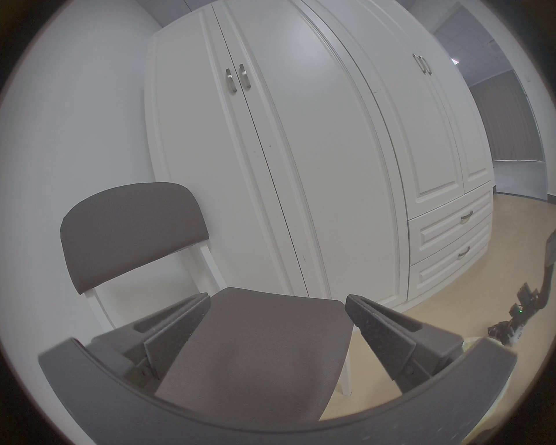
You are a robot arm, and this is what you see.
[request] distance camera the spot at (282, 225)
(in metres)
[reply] 0.439 m
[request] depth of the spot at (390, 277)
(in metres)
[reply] 0.454 m
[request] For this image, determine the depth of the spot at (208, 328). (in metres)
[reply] 0.256 m
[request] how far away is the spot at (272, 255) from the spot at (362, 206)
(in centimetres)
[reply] 31.3 cm
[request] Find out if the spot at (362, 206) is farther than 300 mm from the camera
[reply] yes
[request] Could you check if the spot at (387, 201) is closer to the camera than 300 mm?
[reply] no
